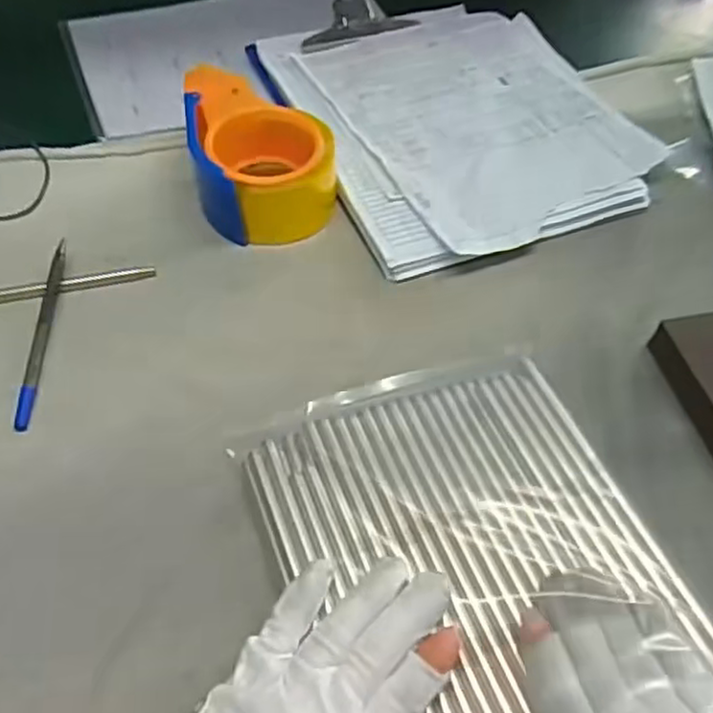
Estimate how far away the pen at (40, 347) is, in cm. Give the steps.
Opposite edges: (64, 241), (19, 432)
Real span across the view ≈ 12.0 cm
Apparent span = √((64 - 19)² + (432 - 241)²) = 196 px
Focal length ≈ 690 px
Distance from the camera = focal length · real span / apparent span = 690 · 12.0 / 196 = 42.2 cm
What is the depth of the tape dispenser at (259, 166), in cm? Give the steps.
Opposite edges: (241, 75), (241, 245)
Real span across the view ≈ 12.0 cm
Apparent span = 245 - 75 = 170 px
Distance from the camera = focal length · real span / apparent span = 690 · 12.0 / 170 = 48.7 cm
